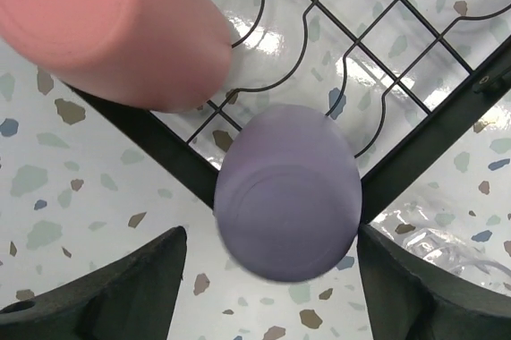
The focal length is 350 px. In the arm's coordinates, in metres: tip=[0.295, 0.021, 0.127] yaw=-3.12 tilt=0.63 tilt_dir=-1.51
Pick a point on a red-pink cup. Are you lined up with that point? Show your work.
Red-pink cup: at (108, 29)
Spot straight below the gripper: (272, 231)
Gap right in the picture ≈ -0.051 m
Gap up in the picture ≈ 0.077 m
Picture right, in the arm's axes = (cos(yaw), sin(yaw)) = (cos(-3.12), sin(-3.12)) = (-1.000, -0.022)
Picture up, in the arm's axes = (-sin(yaw), cos(yaw)) = (0.022, -1.000)
Move = gap right × picture right + gap up × picture up = -0.051 × (-1.000, -0.022) + 0.077 × (0.022, -1.000) = (0.053, -0.076) m
Target = tip + move = (0.295, 0.021) + (0.053, -0.076) = (0.348, -0.055) m
Distance to move = √(0.053² + (-0.076)²) = 0.093 m
Lined up (within 0.02 m)? 0.093 ≥ 0.02, so no
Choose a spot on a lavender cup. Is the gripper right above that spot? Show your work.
Lavender cup: at (288, 191)
Spot straight below the gripper: (272, 231)
Gap right in the picture ≈ 0.007 m
Gap up in the picture ≈ 0.023 m
Picture right, in the arm's axes = (cos(yaw), sin(yaw)) = (cos(-3.12), sin(-3.12)) = (-1.000, -0.022)
Picture up, in the arm's axes = (-sin(yaw), cos(yaw)) = (0.022, -1.000)
Move = gap right × picture right + gap up × picture up = 0.007 × (-1.000, -0.022) + 0.023 × (0.022, -1.000) = (-0.006, -0.023) m
Target = tip + move = (0.295, 0.021) + (-0.006, -0.023) = (0.289, -0.002) m
Distance to move = √((-0.006)² + (-0.023)²) = 0.024 m
Lined up (within 0.02 m)? 0.024 ≥ 0.02, so no
